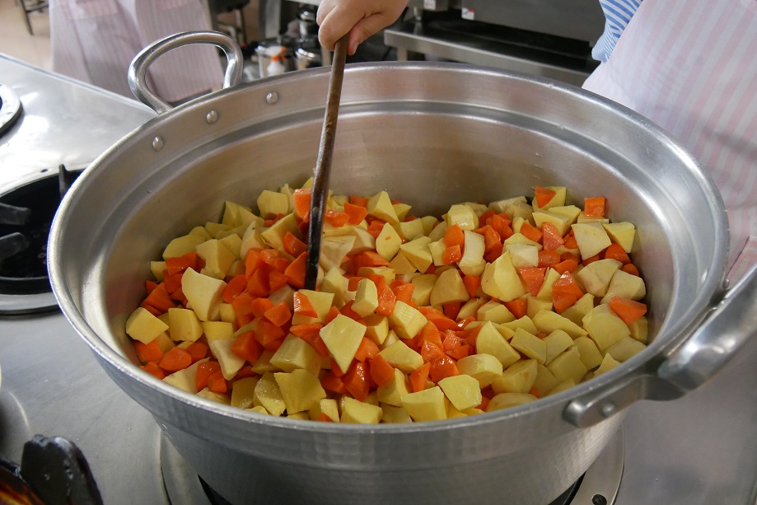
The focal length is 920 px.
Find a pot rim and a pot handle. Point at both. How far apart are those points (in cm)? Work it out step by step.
Pot rim: pixel (597, 383), depth ~ 51.5 cm
Pot handle: pixel (172, 44), depth ~ 74.6 cm
Gap in the image plane ~ 37.6 cm
Depth gap = 74.6 - 51.5 = 23.1 cm
Straight-line distance = sqrt(gap in the image plane**2 + depth gap**2) = sqrt(37.6**2 + 23.1**2) = 44.1 cm
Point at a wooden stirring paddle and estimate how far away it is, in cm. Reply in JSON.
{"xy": [324, 165], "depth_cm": 74.9}
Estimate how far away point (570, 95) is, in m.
0.777
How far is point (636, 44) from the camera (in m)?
0.862
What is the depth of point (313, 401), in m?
0.682
